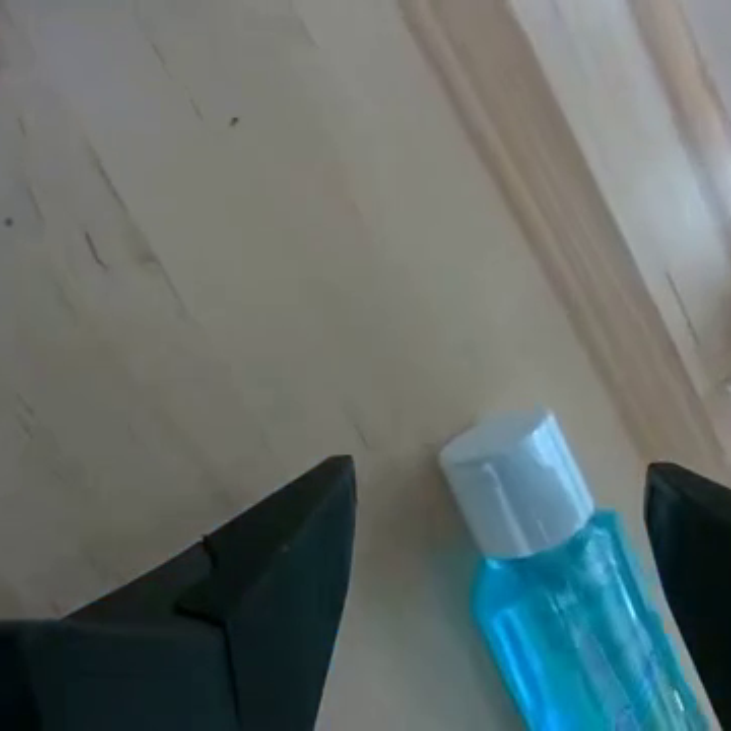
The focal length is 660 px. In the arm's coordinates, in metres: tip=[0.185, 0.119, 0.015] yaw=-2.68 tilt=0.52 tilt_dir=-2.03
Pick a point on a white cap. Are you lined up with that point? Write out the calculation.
White cap: at (510, 470)
Going straight down, the gripper lands at: (495, 483)
Gap right in the image ≈ 0.002 m
Gap up in the image ≈ 0.002 m
Image right, in the arm's axes = (cos(yaw), sin(yaw)) = (cos(-2.68), sin(-2.68)) = (-0.895, -0.445)
Image up, in the arm's axes = (-sin(yaw), cos(yaw)) = (0.445, -0.895)
Move = gap right · image right + gap up · image up = 0.002 · (-0.895, -0.445) + 0.002 · (0.445, -0.895) = (-0.001, -0.003) m
Goal = tip + move = (0.185, 0.119) + (-0.001, -0.003) = (0.184, 0.116) m
Length of the move = √((-0.001)² + (-0.003)²) = 0.003 m
Lined up (within 0.02 m)? 0.003 < 0.02, so yes
